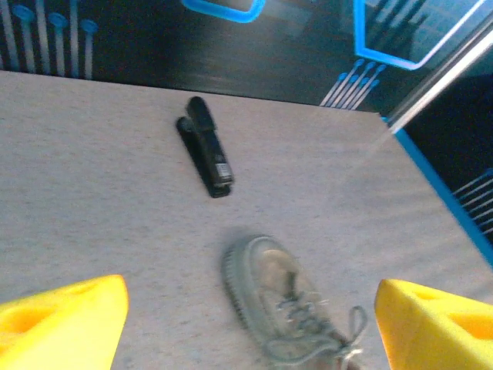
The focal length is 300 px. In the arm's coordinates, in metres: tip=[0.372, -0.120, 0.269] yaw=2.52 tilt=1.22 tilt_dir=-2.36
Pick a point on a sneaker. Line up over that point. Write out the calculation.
Sneaker: at (278, 304)
Spot straight below the gripper: below the image
Error right in the image ≈ 0.128 m
Error up in the image ≈ 0.079 m
Image right, in the arm's axes = (cos(yaw), sin(yaw)) = (cos(2.52), sin(2.52)) = (-0.813, 0.582)
Image up, in the arm's axes = (-sin(yaw), cos(yaw)) = (-0.582, -0.813)
Move = error right * image right + error up * image up = 0.128 * (-0.813, 0.582) + 0.079 * (-0.582, -0.813) = (-0.150, 0.010) m
Goal = tip + move = (0.372, -0.120) + (-0.150, 0.010) = (0.222, -0.110) m
Distance to move = sqrt((-0.150)^2 + 0.010^2) = 0.150 m
Lined up already (within 0.02 m)? 0.150 >= 0.02, so no
